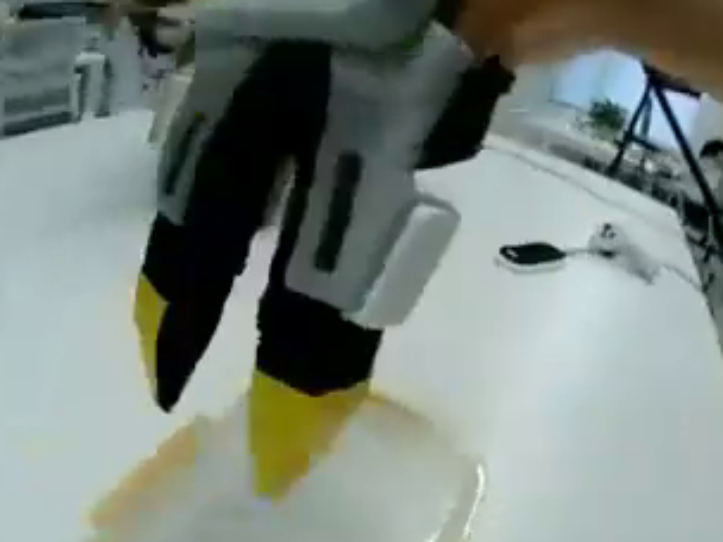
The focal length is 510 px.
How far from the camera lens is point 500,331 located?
0.441 metres

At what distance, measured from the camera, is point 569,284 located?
58.4cm

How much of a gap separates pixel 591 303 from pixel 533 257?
9.9 cm

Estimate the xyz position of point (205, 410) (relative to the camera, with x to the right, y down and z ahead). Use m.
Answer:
(-0.099, 0.083, 0.293)

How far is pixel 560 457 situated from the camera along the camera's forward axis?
0.991 ft

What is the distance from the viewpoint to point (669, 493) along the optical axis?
27.9cm

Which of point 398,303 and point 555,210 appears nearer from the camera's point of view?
point 398,303

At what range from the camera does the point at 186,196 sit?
0.491ft

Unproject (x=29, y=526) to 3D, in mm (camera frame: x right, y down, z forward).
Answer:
(-175, 118, 190)

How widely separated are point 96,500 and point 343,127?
0.227 meters

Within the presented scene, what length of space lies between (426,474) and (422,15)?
250 millimetres

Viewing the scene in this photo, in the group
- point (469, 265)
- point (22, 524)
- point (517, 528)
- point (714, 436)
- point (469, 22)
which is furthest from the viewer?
point (469, 265)

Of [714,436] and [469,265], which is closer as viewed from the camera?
[714,436]

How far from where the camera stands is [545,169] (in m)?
1.264

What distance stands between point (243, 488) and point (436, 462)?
11.6 centimetres

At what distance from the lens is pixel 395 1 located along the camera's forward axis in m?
0.088

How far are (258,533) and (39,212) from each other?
480mm

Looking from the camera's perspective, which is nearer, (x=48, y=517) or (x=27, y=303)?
(x=48, y=517)

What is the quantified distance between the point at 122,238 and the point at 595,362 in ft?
1.573

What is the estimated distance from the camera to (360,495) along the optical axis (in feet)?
0.830

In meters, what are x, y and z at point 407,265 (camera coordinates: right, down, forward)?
(0.010, -0.001, 0.108)

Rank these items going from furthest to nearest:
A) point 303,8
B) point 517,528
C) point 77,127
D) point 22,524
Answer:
point 77,127 → point 517,528 → point 22,524 → point 303,8

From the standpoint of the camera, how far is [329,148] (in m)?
0.108
